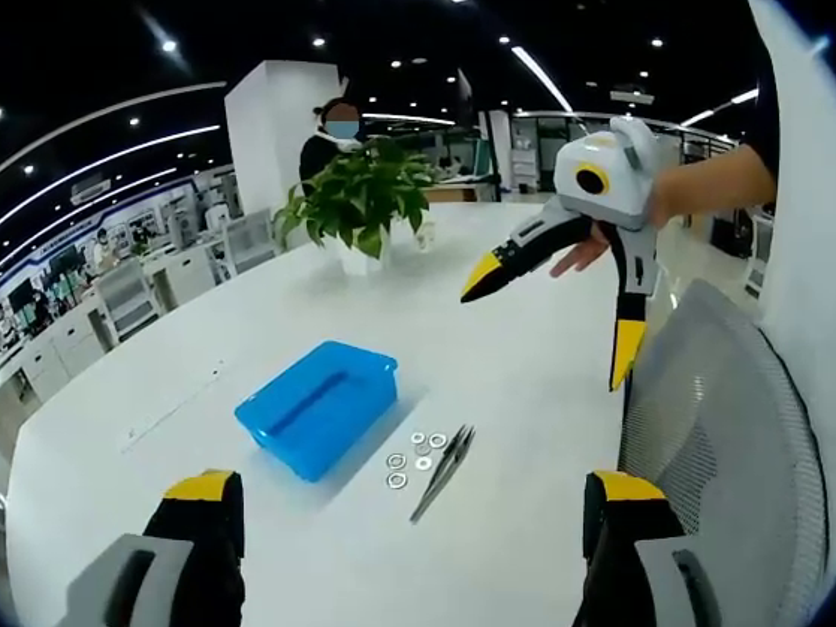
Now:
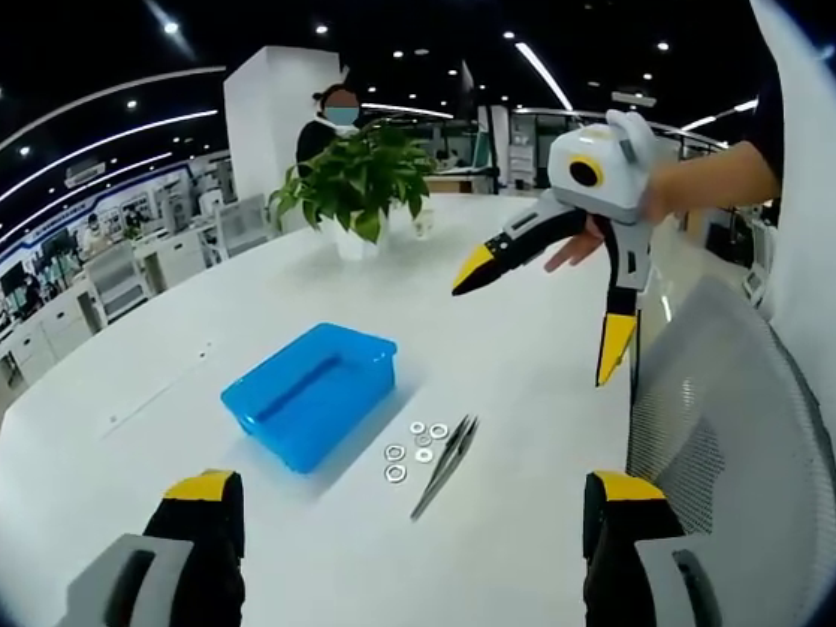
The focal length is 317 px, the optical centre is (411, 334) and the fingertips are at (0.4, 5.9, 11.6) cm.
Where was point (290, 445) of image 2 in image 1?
[300, 456]
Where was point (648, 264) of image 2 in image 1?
[655, 268]
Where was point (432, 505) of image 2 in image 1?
[430, 509]
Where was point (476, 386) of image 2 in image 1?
[478, 396]
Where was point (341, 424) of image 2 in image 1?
[347, 436]
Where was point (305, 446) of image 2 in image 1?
[314, 457]
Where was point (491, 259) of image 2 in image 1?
[498, 267]
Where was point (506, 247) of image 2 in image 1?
[513, 254]
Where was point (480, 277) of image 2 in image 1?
[488, 285]
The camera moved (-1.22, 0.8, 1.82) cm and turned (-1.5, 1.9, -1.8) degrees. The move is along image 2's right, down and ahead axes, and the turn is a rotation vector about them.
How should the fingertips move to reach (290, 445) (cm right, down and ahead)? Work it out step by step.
Same point in image 1: (300, 456)
Lens distortion: small
With the camera's turn undone = (300, 456) rotated by (1.5, -1.9, 1.8) degrees = (286, 444)
Parallax in x = 286 − 290 = -4 px, too small to triangulate
Depth ≈ 23.4 cm
Right of the camera ≈ -9.9 cm
Down from the camera ≈ 9.1 cm
From the fingertips = (right, down, depth) − fingertips = (-9.9, 9.1, 23.4) − (0.4, 5.9, 11.6) = (-10.3, 3.2, 11.8) cm
Between the fingers? no
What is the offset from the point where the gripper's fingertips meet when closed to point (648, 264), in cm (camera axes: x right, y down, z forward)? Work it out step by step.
Same point in image 1: (655, 268)
Lens distortion: too large to triangulate
Depth ≈ 17.7 cm
Right of the camera ≈ 17.1 cm
Down from the camera ≈ -5.1 cm
From the fingertips = (right, down, depth) − fingertips = (17.1, -5.1, 17.7) − (0.4, 5.9, 11.6) = (16.7, -11.0, 6.1) cm
Between the fingers? no
